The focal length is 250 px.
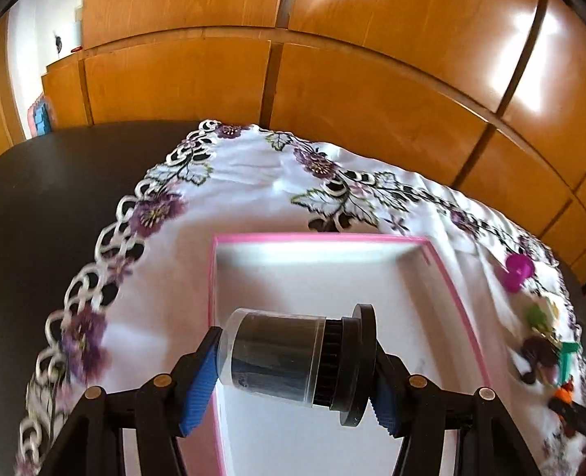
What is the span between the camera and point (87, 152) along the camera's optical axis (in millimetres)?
279

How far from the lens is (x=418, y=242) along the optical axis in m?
0.209

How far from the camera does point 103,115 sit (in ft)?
1.166

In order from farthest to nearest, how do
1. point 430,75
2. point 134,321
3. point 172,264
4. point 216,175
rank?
point 430,75, point 216,175, point 172,264, point 134,321

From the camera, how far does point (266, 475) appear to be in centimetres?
9.4

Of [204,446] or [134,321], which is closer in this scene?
[204,446]

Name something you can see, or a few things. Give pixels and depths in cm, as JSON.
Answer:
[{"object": "pink-rimmed box", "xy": [434, 306], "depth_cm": 19.1}]

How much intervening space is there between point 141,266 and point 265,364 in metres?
0.144

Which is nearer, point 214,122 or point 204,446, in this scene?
point 204,446

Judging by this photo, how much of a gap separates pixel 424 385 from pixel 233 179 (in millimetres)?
247

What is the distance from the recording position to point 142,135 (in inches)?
12.45

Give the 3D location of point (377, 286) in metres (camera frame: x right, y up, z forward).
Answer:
(0.070, -0.039, 0.197)

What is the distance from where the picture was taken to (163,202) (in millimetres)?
221

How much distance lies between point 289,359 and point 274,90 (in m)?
0.382

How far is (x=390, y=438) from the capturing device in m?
0.117

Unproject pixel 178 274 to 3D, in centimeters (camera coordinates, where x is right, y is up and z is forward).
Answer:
(-8.7, -2.6, 17.5)

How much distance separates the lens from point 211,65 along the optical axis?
0.311 m

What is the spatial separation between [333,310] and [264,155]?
0.680 ft
